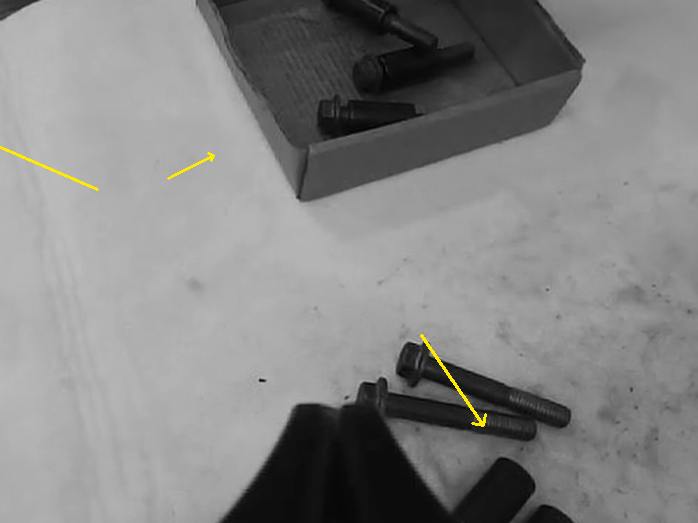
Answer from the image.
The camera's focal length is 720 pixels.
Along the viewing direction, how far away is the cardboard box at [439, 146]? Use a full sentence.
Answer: As far as I can tell, the cardboard box at [439, 146] is 36.5 centimeters from the camera.
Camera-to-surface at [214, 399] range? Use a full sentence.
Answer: The surface at [214, 399] has a depth from the camera of 29.5 centimeters.
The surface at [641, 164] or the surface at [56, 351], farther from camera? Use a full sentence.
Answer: Between the surface at [641, 164] and the surface at [56, 351], the more distant from the lens is the surface at [641, 164].
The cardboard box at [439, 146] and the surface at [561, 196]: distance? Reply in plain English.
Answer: Straight-line distance, the cardboard box at [439, 146] to the surface at [561, 196]: 6.9 centimeters.
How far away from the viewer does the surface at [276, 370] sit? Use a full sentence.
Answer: The distance between the camera and the surface at [276, 370] comes out to 30.6 centimeters.
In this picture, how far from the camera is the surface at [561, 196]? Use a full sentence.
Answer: The distance between the lens and the surface at [561, 196] is 37.7 centimeters.
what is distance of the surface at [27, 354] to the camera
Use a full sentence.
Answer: Relative to the camera, the surface at [27, 354] sits at a depth of 29.5 centimeters.
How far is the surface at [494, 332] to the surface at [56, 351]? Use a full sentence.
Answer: The surface at [56, 351] lies at a distance from the surface at [494, 332] of about 18.9 centimeters.
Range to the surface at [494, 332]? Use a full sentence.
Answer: The range from the camera to the surface at [494, 332] is 33.0 centimeters.
